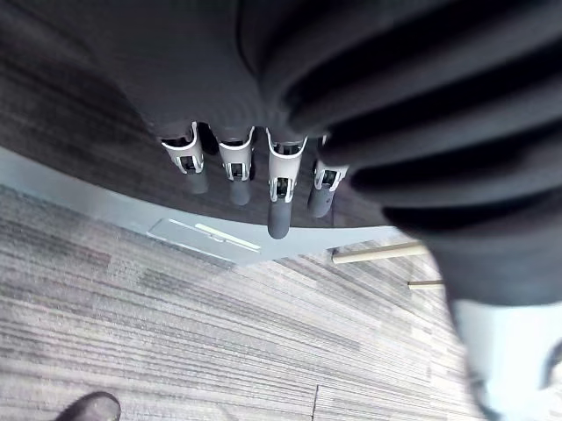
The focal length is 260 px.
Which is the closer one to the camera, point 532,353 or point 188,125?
point 188,125

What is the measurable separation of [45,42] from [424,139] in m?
0.184

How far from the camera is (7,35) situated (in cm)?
12.7

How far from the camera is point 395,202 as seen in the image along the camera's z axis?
0.090m

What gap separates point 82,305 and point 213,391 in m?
0.246

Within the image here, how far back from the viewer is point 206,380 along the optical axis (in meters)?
0.442

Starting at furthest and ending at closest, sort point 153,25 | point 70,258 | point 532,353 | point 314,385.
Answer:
point 314,385, point 70,258, point 532,353, point 153,25

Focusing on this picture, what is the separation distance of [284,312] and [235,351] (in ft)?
0.421

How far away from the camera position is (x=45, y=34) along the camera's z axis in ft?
0.423

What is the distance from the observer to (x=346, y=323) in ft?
2.234

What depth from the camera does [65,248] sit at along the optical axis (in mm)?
364

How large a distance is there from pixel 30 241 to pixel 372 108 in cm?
45.4

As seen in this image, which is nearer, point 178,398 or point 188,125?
point 188,125

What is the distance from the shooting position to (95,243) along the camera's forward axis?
387 millimetres

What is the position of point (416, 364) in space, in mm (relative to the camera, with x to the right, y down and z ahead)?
(402, 456, 832)

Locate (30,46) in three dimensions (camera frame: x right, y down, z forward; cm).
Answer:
(-13.2, -8.8, 13.4)

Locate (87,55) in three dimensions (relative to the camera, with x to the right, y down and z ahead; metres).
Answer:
(-0.106, -0.086, 0.140)

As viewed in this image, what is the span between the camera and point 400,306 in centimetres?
84.4

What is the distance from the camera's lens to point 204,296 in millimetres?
467

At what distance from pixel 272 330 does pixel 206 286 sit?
0.555 ft

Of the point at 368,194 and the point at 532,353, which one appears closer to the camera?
the point at 368,194

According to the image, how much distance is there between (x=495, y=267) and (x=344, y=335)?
63.0cm

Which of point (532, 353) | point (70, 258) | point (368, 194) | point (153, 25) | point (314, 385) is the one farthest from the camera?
point (314, 385)
